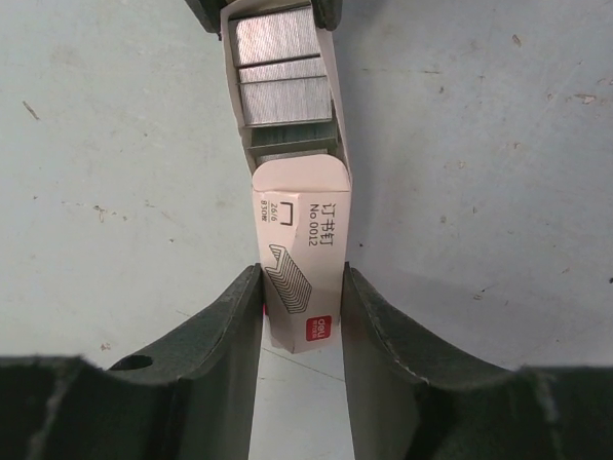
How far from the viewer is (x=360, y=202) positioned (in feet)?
0.50

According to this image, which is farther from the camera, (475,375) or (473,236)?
(473,236)

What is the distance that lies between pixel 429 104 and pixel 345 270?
0.192 ft

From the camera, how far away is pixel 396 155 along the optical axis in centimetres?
14.5

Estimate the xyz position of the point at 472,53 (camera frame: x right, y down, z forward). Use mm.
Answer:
(50, -53, 133)

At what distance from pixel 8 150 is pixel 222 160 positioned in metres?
0.07

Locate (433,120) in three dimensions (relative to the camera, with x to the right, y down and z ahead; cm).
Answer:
(4.0, -3.5, 14.0)

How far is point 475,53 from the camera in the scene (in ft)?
0.44

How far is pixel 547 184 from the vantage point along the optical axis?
14.6 centimetres

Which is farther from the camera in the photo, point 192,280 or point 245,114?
point 192,280

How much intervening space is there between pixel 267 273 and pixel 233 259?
29mm

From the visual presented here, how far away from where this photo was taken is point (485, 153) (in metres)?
0.14

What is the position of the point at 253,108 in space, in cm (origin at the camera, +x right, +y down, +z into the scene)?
(-1.5, -3.5, 12.7)

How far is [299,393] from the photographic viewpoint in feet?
0.60

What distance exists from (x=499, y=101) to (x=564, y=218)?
0.155ft

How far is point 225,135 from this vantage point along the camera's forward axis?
0.476ft

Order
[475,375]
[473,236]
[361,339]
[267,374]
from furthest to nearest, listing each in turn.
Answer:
1. [267,374]
2. [473,236]
3. [361,339]
4. [475,375]

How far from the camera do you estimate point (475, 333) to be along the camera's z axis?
0.551 feet

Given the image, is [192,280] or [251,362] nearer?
[251,362]

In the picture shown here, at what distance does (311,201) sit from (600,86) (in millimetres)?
96

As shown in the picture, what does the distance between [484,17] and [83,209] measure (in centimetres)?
14.6

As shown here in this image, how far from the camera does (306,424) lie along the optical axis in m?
0.19

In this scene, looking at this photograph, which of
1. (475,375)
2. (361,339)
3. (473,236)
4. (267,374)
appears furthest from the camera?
(267,374)
